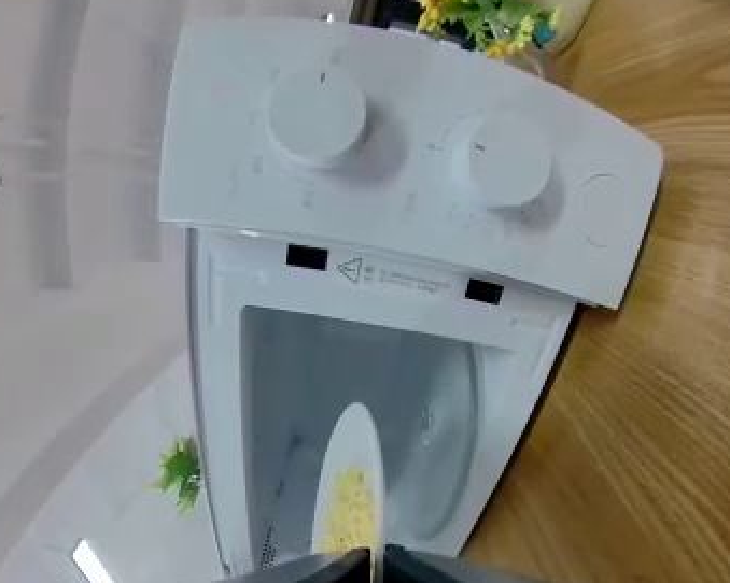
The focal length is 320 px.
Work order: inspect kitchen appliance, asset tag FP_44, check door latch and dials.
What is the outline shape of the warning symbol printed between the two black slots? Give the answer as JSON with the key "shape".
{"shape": "triangle"}
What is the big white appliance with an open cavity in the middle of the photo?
It is a microwave oven.
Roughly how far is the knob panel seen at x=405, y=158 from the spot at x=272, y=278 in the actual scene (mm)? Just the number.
94
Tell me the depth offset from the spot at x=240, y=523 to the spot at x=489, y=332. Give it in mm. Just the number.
-31
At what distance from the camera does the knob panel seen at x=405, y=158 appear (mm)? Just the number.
137
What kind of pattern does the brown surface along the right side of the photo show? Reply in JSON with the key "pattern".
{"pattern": "wood grain"}
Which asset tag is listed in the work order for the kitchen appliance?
The asset tag listed is FP_44.
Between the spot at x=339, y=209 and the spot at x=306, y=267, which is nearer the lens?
spot at x=339, y=209
